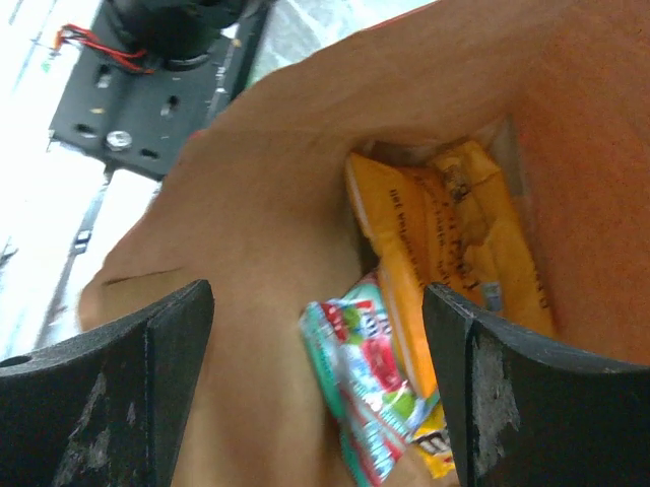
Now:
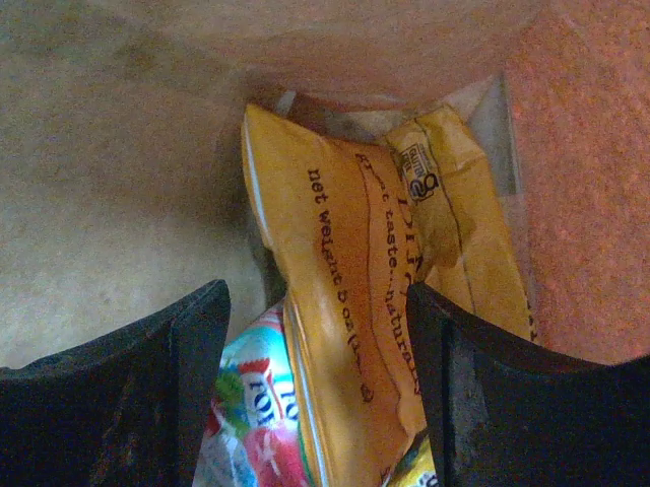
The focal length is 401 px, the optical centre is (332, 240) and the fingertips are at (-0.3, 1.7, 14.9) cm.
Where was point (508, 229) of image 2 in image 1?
[519, 219]
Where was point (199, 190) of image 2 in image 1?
[320, 204]
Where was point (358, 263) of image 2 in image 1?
[422, 243]
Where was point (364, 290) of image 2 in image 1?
[426, 258]
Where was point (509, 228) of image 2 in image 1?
[519, 218]
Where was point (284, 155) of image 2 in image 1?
[375, 183]
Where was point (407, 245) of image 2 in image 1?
[451, 232]
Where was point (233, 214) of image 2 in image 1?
[338, 216]
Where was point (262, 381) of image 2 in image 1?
[369, 312]
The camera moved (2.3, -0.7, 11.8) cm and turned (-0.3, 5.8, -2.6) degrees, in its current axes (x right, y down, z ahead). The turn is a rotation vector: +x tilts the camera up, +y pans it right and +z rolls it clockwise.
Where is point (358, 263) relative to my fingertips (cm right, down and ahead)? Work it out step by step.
Match in image 1: (422, 243)
Lens distortion: small
Without the rotation = (422, 243) rotated by (0.3, -5.8, 2.6) degrees = (380, 244)
Disparity in x = 380 - 358 = 22 px
Pixels from centre = 380 - 332 = 48 px
Depth = (focal length × move right - pixels from centre × move ahead) / disparity = (401 × 2.3 - 48 × 11.8) / 22 = (922.3 - 566.4) / 22 = 355.9 / 22 = 16.2 cm
Right of the camera = (x - centre x) × depth / focal length = (358 - 332) × 16.2 / 401 = 1.1 cm
Down from the camera = (y - centre y) × depth / focal length = (263 - 240) × 16.2 / 401 = 0.9 cm
Offset = (right, down, depth) - fingertips = (1.1, 0.9, 16.2) - (-0.3, 1.7, 14.9) = (1.4, -0.8, 1.3) cm
Between the fingers? maybe
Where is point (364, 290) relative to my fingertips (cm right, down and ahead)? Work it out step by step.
Match in image 1: (426, 258)
Lens distortion: small
Without the rotation = (426, 258) rotated by (0.3, -5.8, 2.6) degrees = (383, 259)
Disparity in y = 259 - 290 = -31 px
Pixels from centre = 259 - 240 = 19 px
Depth = (focal length × move down - pixels from centre × move ahead) / disparity = (401 × (-0.7) - 19 × 11.8) / (-31) = (-280.7 - 224.2) / (-31) = -504.9 / (-31) = 16.3 cm
Right of the camera = (x - centre x) × depth / focal length = (364 - 332) × 16.3 / 401 = 1.3 cm
Down from the camera = (y - centre y) × depth / focal length = (290 - 240) × 16.3 / 401 = 2.0 cm
Offset = (right, down, depth) - fingertips = (1.3, 2.0, 16.3) - (-0.3, 1.7, 14.9) = (1.6, 0.3, 1.4) cm
Between the fingers? maybe
